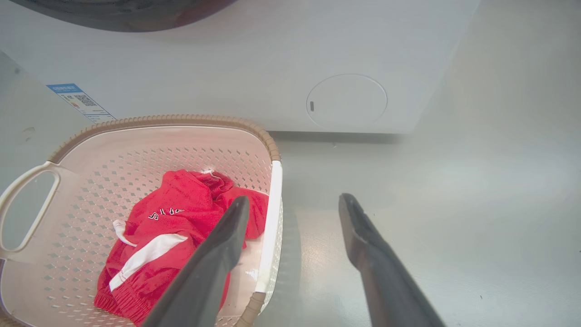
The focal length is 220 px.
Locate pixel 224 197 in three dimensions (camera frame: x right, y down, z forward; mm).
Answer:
(-85, 21, 292)

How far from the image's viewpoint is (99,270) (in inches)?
10.54

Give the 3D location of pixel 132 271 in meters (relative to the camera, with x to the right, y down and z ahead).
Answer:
(-0.146, 0.083, 0.205)

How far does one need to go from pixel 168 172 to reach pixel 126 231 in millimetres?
85

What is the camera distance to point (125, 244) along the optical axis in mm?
257

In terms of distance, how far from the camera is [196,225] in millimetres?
269

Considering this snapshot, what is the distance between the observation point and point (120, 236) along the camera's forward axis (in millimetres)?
257

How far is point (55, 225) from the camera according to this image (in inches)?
9.11

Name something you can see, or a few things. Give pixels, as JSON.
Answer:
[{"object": "handle", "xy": [271, 226]}]

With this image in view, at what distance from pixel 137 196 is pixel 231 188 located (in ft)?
0.45

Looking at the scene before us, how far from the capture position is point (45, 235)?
0.22 meters

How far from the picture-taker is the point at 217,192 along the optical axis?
295 mm

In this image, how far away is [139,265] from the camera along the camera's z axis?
207 mm
